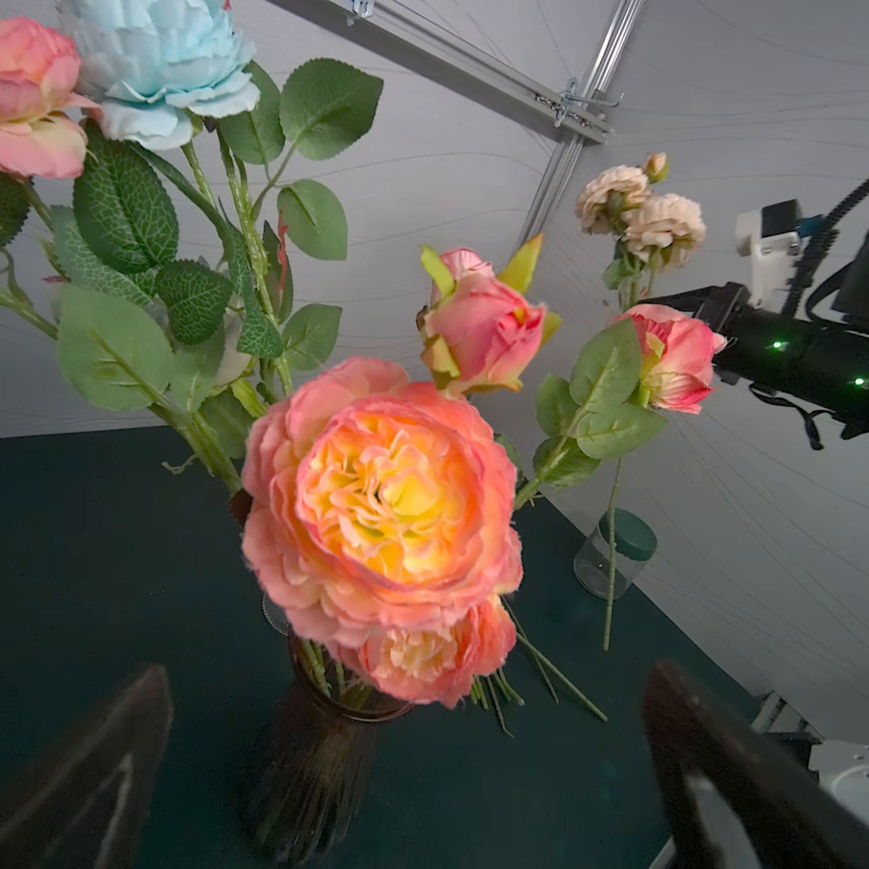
Of the vase seen at column 313, row 752 and the green-lidded jar seen at column 636, row 541, which lies nearer to the camera? Tell me briefly.
The vase, I think.
Judging by the image, how wide do you think the coral bloom seen at column 380, row 541 is? Tell me briefly.
7.6 cm, roughly.
